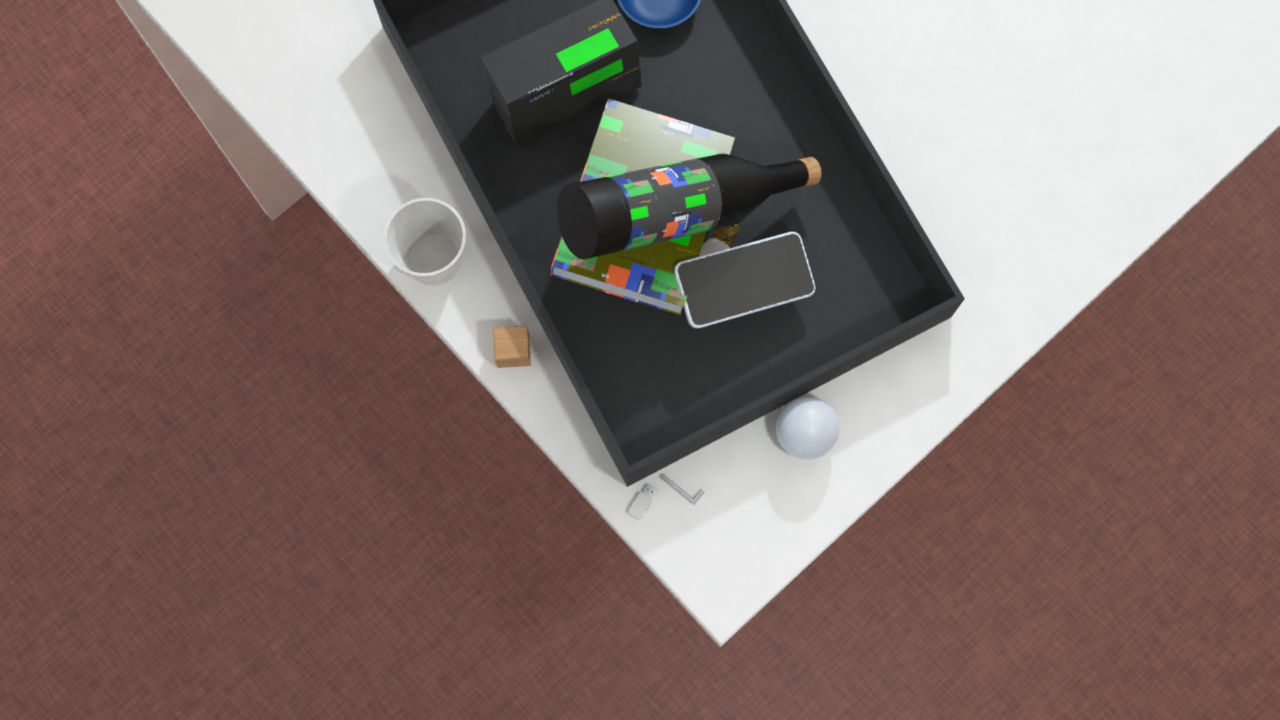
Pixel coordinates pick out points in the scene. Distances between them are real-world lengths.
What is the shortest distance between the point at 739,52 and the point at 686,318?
319 millimetres

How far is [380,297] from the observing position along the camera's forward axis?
105.96 inches

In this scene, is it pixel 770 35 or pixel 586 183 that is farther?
pixel 770 35

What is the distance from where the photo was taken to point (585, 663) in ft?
8.357

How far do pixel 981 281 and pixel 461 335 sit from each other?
22.53 inches

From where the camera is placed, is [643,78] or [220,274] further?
[220,274]

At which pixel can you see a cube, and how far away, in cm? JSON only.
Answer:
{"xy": [512, 346], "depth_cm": 168.7}

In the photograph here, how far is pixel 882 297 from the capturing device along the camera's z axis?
1734 millimetres

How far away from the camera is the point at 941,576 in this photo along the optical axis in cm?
258.0

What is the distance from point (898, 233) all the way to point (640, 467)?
1.299ft

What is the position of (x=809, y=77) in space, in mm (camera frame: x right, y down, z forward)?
(189, -315, 1771)

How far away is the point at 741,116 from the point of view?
70.25 inches

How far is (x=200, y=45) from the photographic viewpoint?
1808mm

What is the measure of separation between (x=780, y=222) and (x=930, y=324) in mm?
200

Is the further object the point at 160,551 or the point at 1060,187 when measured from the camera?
the point at 160,551

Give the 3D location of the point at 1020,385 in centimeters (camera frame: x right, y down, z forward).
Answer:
(63.6, 4.3, 265.5)

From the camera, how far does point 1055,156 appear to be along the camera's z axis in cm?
177.6

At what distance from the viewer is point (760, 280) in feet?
5.514

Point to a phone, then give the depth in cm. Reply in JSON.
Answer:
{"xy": [744, 279], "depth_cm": 167.6}
